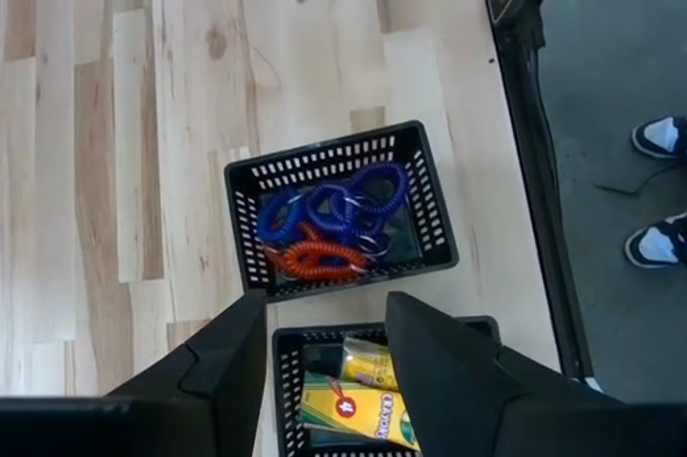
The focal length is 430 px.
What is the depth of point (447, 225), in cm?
30.3
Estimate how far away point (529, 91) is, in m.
0.358
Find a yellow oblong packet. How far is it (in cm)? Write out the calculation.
Pixel: (348, 407)
Opposite edges: (357, 433), (367, 387)
Apparent span = sqrt((367 - 357)^2 + (433 - 387)^2) = 47 px
Physical span: about 3.4 cm
Depth = focal length * physical span / apparent span = 430 * 3.4 / 47 = 31.1 cm
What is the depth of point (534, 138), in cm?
35.7
